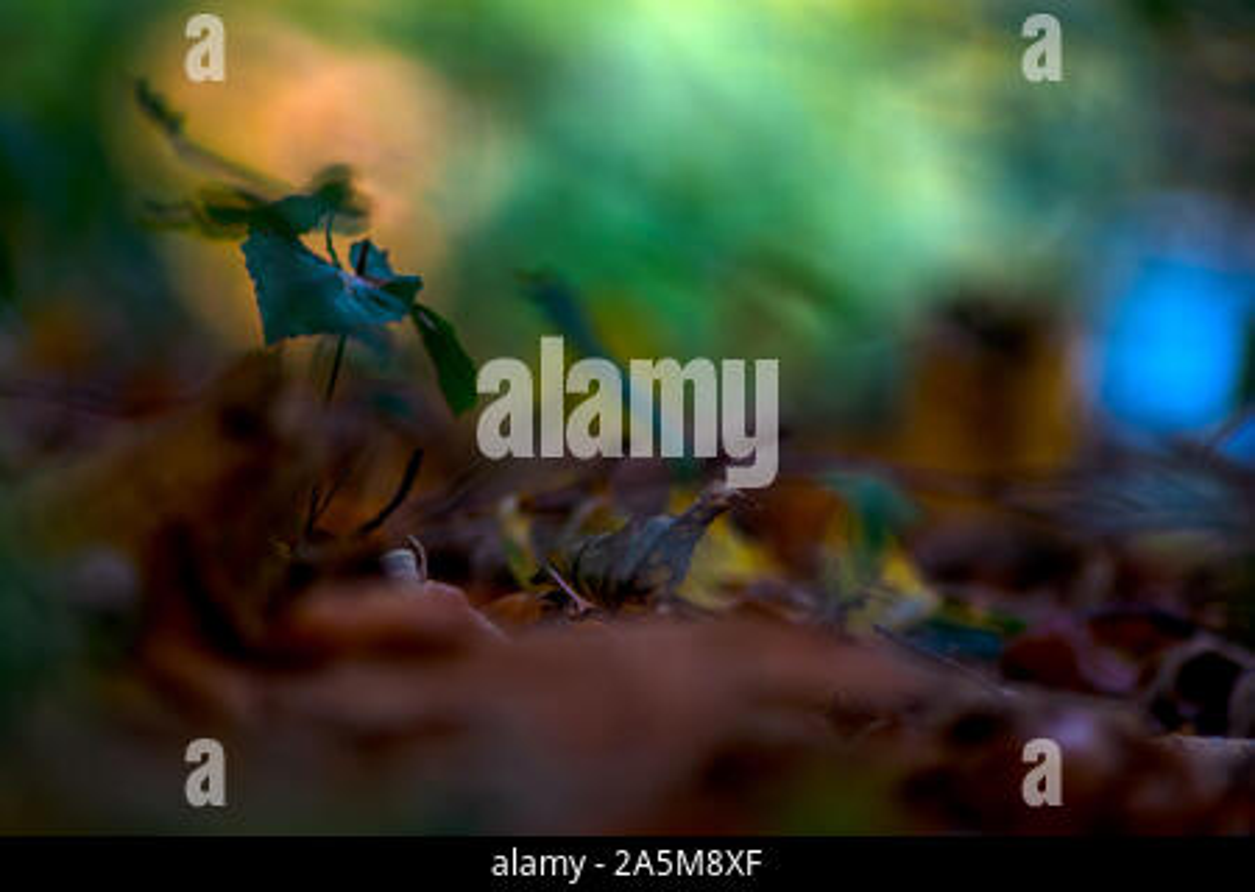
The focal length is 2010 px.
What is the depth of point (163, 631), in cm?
42.8
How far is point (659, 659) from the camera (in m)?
0.424
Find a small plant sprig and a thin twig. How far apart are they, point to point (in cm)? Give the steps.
Small plant sprig: pixel (299, 268), depth ≈ 49.6 cm
Thin twig: pixel (944, 662), depth ≈ 50.5 cm
Difference in the image plane ≈ 18.8 cm
Depth difference = 50.5 − 49.6 = 0.9 cm
Total distance = √(difference in the image plane² + depth difference²) = √(18.8² + 0.9²) = 18.8 cm
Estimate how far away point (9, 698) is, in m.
0.393
